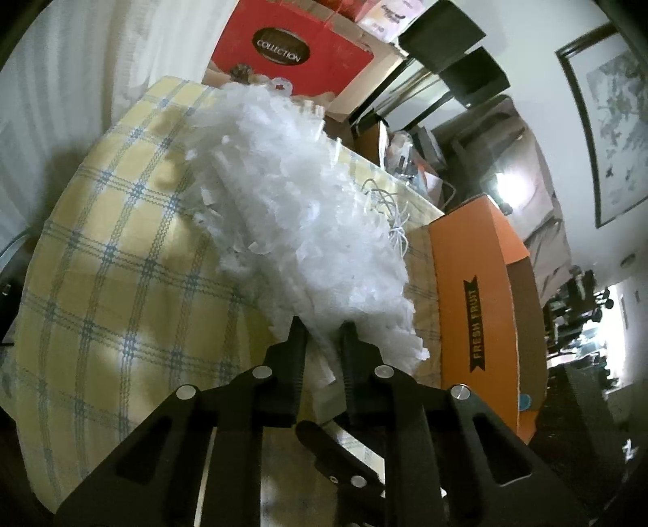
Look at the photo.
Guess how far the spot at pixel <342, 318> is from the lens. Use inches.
4.4 in
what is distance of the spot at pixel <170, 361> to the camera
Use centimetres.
11.1 cm
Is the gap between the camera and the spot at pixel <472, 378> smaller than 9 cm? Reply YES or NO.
NO
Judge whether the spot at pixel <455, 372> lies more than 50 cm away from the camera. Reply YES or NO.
NO
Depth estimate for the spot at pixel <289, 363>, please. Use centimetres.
8.2 cm
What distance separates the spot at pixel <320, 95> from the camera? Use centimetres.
44.7 cm
